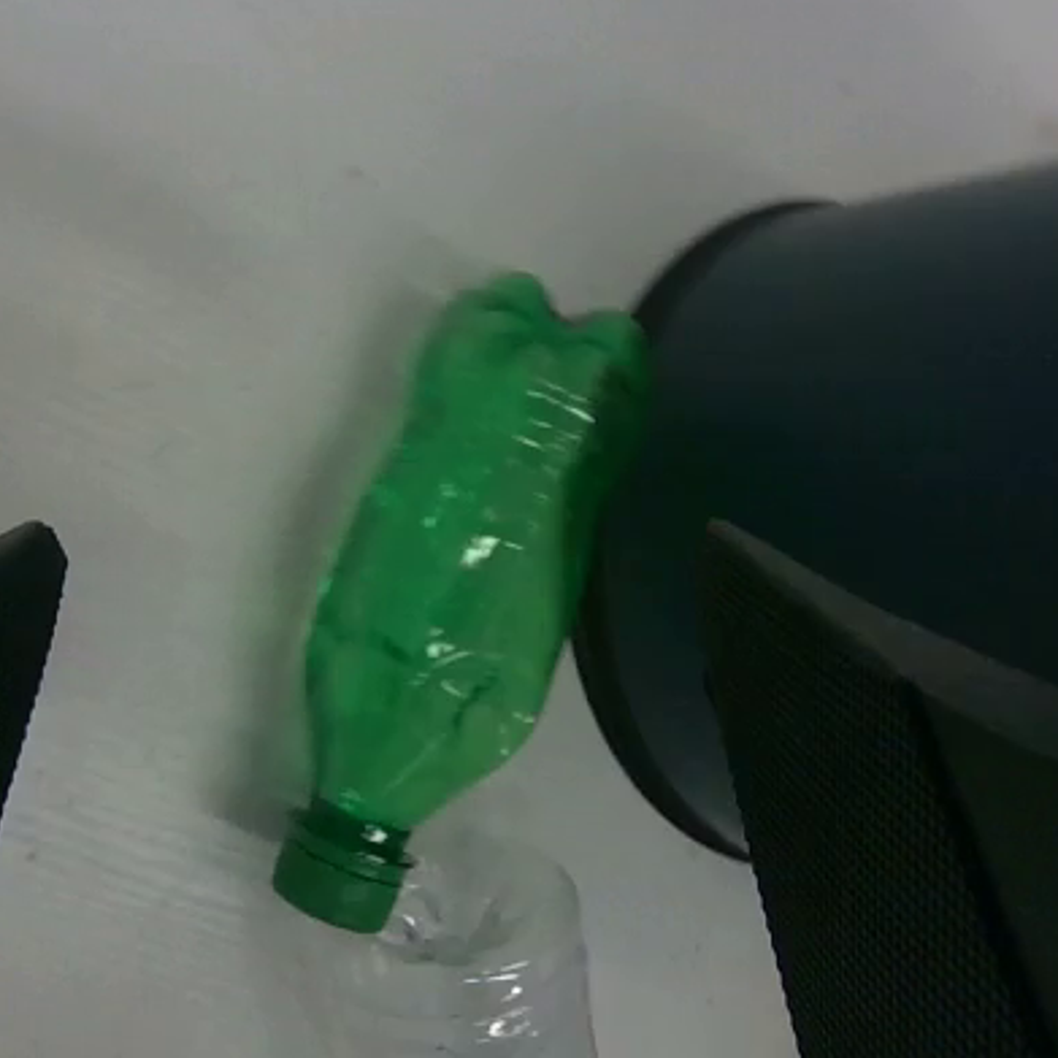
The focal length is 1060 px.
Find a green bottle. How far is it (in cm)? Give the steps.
Location: (447, 596)
Edge pixels: (336, 922), (551, 304)
Apparent span = sqrt((551 - 336)^2 + (922 - 304)^2) = 654 px
Actual span: about 15.5 cm
Depth = focal length * actual span / apparent span = 1060 * 15.5 / 654 = 25.1 cm
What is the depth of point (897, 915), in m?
0.081
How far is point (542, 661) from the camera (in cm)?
25.7
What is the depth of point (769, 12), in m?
0.362
